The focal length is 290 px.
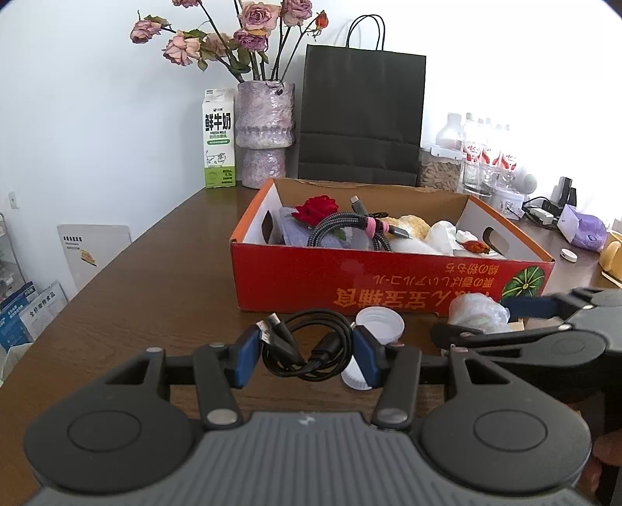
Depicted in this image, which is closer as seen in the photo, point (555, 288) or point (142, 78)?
point (555, 288)

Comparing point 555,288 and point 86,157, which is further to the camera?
point 86,157

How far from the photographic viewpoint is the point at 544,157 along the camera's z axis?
60.7cm

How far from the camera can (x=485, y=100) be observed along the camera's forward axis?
0.568 m

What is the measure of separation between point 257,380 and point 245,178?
53.0 centimetres

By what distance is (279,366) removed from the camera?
0.460ft

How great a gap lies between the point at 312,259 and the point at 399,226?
135mm

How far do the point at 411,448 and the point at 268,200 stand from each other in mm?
356

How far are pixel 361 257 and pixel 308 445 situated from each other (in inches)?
7.37

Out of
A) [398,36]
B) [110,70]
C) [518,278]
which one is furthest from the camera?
[110,70]

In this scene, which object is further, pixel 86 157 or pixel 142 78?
pixel 86 157

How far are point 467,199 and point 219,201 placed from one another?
0.464m

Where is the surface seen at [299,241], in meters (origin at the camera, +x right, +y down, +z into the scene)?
(-0.009, -0.019, 0.299)

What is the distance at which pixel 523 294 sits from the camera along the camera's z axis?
0.246 metres

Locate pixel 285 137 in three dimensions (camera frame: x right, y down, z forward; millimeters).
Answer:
(-49, -263, 583)

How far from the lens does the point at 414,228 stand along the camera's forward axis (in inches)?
12.60

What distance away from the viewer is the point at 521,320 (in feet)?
0.764

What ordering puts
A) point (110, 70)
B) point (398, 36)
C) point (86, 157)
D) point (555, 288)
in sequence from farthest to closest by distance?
point (86, 157), point (110, 70), point (398, 36), point (555, 288)

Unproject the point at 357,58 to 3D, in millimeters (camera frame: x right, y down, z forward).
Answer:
(102, -419, 494)

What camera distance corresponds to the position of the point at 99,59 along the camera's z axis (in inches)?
21.92

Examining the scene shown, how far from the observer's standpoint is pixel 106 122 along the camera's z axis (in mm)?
666

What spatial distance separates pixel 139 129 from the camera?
2.230ft

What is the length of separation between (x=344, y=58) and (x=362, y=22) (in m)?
0.161
